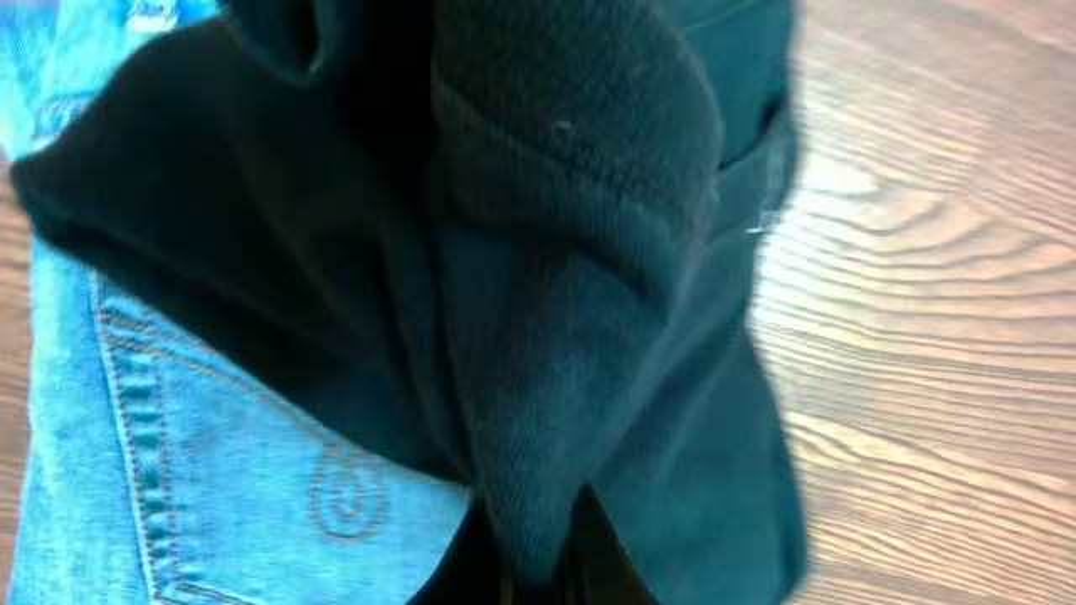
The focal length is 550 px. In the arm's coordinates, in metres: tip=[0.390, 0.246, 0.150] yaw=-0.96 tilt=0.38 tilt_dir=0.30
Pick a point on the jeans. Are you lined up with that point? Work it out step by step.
Jeans: pixel (204, 501)
Going straight down, the gripper lands at: (495, 345)
Offset right in the image ≈ -0.093 m
Offset up in the image ≈ -0.036 m
Image right, in the arm's axes = (cos(yaw), sin(yaw)) = (cos(-0.96), sin(-0.96)) = (0.574, -0.819)
Image up, in the arm's axes = (-sin(yaw), cos(yaw)) = (0.819, 0.574)
Move = offset right * image right + offset up * image up = -0.093 * (0.574, -0.819) + (-0.036) * (0.819, 0.574) = (-0.083, 0.056) m
New position = tip + move = (0.390, 0.246) + (-0.083, 0.056) = (0.307, 0.302) m
Length of the move = sqrt((-0.083)^2 + 0.056^2) = 0.100 m
Lined up (within 0.02 m)? 0.100 >= 0.02, so no
